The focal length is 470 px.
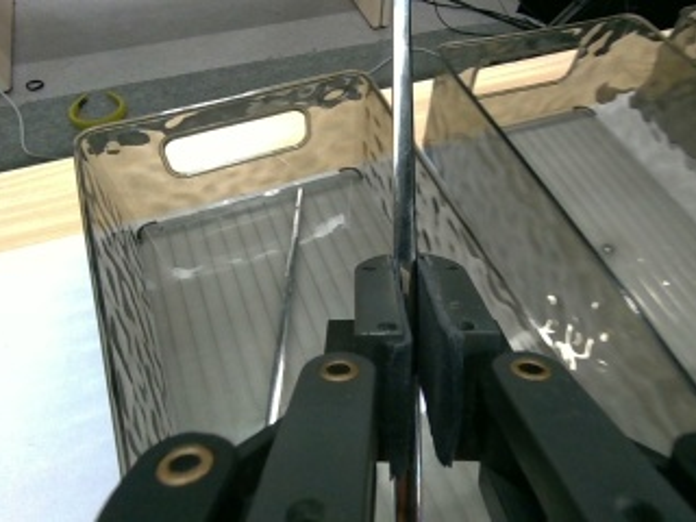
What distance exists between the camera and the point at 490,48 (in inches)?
11.67

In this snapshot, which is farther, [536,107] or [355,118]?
[536,107]

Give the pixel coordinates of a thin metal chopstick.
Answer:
(405, 118)

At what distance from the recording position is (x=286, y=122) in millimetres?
280

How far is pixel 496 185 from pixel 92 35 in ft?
5.89

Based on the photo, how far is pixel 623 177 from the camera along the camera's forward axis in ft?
1.08

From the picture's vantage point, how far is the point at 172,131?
0.25 metres

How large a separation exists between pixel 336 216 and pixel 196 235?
0.282 feet

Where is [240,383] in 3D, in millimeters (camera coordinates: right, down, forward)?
(-54, 62, 240)

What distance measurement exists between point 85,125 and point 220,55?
0.49m

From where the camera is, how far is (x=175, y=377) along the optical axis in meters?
0.24

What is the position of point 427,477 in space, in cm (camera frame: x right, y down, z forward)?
(3.7, 10.0, 21.5)

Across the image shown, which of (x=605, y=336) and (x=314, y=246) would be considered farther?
(x=314, y=246)

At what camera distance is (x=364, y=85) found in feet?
0.87

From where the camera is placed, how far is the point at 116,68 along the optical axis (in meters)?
1.51

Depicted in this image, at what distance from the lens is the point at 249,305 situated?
265mm

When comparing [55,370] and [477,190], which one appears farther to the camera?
[477,190]

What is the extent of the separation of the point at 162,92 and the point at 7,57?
489 millimetres
